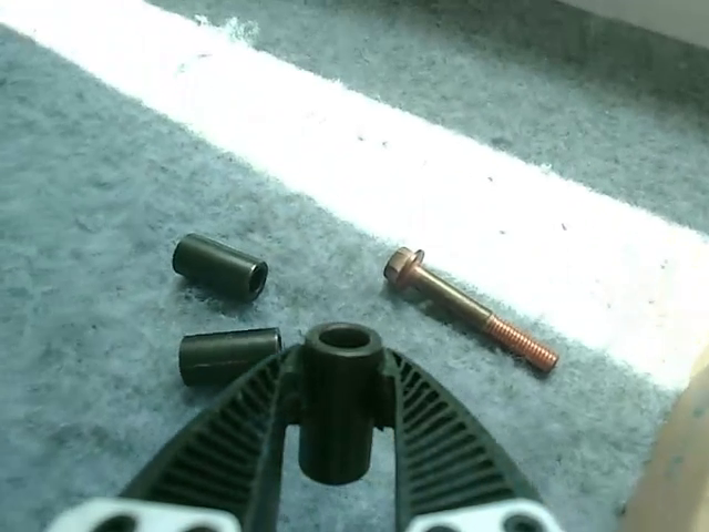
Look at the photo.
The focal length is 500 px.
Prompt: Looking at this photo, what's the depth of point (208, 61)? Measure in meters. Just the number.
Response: 0.297

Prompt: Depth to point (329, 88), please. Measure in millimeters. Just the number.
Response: 289

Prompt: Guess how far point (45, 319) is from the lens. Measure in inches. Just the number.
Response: 7.6

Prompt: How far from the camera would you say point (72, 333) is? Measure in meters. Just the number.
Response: 0.191

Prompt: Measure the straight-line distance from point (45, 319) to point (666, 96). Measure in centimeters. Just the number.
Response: 34.6

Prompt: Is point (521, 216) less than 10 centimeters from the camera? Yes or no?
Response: No.

